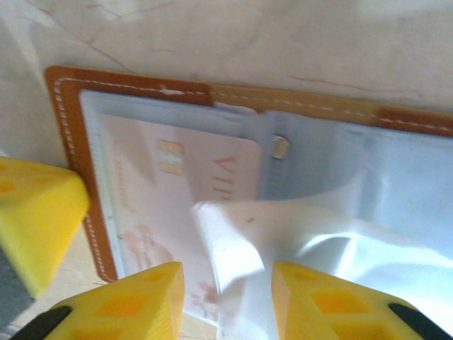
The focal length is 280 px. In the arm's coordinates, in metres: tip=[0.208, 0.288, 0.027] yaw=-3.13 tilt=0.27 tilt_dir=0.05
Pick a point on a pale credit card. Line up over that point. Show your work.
Pale credit card: pixel (168, 168)
Where the gripper would land: (234, 255)
Error right in the image ≈ -0.025 m
Error up in the image ≈ 0.030 m
Image right, in the arm's axes = (cos(yaw), sin(yaw)) = (cos(-3.13), sin(-3.13)) = (-1.000, -0.012)
Image up, in the arm's axes = (-sin(yaw), cos(yaw)) = (0.012, -1.000)
Move = error right × image right + error up × image up = -0.025 × (-1.000, -0.012) + 0.030 × (0.012, -1.000) = (0.025, -0.030) m
Target = tip + move = (0.208, 0.288) + (0.025, -0.030) = (0.233, 0.258) m
Distance to move = √(0.025² + (-0.030)²) = 0.039 m
Already lined up (within 0.02 m)? 0.039 ≥ 0.02, so no
